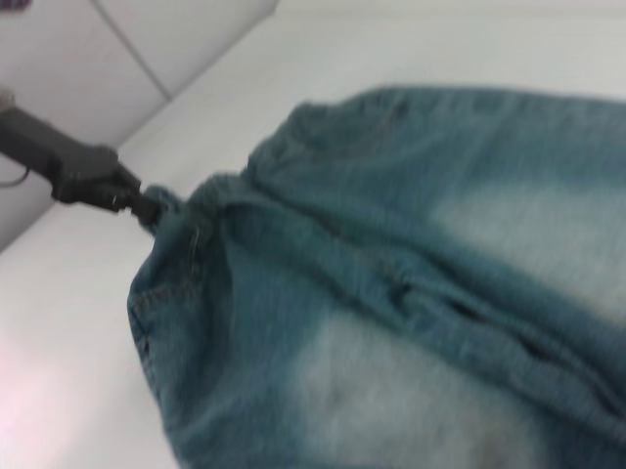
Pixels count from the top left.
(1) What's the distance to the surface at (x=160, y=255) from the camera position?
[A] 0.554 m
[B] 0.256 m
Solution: A
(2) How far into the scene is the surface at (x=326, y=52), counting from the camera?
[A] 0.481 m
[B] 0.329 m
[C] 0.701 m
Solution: C
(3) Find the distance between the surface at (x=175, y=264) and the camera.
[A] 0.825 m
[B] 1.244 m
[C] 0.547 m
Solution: C
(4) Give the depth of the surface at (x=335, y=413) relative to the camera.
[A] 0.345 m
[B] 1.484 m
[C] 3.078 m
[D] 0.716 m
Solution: A
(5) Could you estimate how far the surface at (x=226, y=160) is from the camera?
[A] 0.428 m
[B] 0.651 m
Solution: B
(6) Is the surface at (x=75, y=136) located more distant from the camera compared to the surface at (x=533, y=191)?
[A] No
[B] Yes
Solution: B
